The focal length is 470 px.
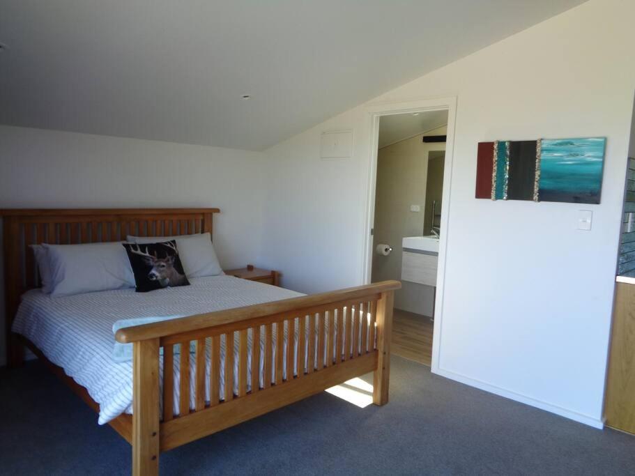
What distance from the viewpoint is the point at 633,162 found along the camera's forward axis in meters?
2.82

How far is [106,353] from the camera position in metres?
2.12

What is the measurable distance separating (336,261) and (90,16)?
2.62 m

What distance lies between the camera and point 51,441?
235 centimetres

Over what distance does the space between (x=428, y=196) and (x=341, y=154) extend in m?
1.50

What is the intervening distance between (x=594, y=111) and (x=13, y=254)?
12.1 feet

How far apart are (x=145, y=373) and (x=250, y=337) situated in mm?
617

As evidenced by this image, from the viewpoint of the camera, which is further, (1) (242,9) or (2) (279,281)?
(2) (279,281)

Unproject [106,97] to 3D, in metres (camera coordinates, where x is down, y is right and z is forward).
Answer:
(-0.89, -1.34, 2.97)

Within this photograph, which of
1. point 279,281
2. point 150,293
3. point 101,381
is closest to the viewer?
point 101,381

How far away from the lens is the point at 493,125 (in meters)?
3.05

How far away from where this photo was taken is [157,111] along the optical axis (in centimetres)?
329

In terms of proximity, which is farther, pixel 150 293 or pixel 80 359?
pixel 150 293

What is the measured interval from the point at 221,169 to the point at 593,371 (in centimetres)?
331

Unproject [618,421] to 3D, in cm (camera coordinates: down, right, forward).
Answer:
(106, 173, 269)

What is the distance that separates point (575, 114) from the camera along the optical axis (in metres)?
2.72

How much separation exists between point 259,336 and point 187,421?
491 millimetres

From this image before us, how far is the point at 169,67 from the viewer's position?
8.93ft

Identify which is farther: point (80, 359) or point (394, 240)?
point (394, 240)

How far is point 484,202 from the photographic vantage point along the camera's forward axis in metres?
3.10

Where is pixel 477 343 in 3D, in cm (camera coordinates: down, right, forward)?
(72, 109, 319)

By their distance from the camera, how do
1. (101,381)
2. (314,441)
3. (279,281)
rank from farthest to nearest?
(279,281), (314,441), (101,381)

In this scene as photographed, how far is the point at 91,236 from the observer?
3490 mm
